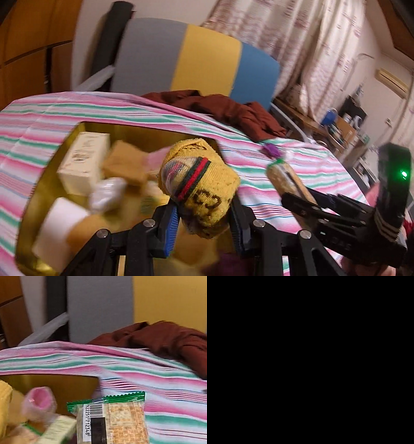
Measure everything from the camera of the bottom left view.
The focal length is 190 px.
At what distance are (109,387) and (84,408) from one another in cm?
21.4

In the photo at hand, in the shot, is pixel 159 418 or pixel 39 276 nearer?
pixel 159 418

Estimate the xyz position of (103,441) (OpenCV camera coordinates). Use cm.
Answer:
(0.0, 5.0, 10.6)

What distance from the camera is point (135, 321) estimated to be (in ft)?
3.104

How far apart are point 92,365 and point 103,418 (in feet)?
0.962

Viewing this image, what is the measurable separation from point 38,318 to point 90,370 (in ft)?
4.082

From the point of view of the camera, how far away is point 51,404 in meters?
0.246

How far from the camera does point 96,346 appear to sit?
488 mm

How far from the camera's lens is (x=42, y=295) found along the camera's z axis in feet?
4.430

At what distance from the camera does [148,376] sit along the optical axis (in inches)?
14.35

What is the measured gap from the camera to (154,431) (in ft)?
0.784

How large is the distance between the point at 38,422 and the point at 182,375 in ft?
0.947

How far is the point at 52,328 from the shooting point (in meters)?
0.906

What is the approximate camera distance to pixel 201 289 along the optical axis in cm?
79.6

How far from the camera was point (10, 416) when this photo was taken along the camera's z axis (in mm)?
267

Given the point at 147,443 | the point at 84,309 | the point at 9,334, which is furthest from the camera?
the point at 9,334

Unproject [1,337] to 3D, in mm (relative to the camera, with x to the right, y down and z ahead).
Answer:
(-702, -192, 1158)

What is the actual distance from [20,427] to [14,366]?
305mm

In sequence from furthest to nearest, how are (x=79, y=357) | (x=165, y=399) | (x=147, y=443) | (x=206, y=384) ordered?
(x=79, y=357), (x=206, y=384), (x=165, y=399), (x=147, y=443)

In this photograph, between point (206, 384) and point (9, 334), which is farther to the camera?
point (9, 334)

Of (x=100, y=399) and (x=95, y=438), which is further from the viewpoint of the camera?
(x=100, y=399)

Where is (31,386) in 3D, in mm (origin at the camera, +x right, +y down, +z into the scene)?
(-141, 47, 342)

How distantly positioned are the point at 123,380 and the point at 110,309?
699 millimetres
